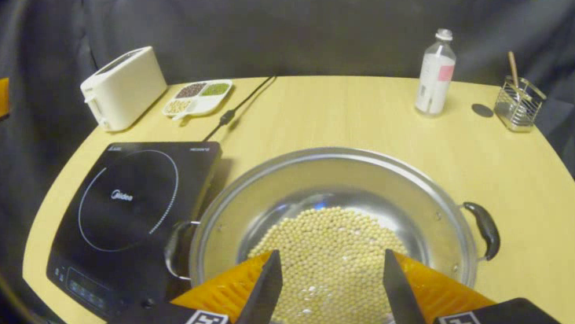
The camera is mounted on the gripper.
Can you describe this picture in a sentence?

A two-fingered gripper reaches over a wide metal pan of small pale beans on a light wooden table, with kitchen items set around it.

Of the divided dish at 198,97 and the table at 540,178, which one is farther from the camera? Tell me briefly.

the divided dish

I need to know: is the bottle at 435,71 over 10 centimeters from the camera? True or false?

true

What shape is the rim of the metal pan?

The rim of the pan is round.

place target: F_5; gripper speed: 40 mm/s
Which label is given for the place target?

F_5

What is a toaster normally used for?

It is normally used to brown slices of bread with heat.

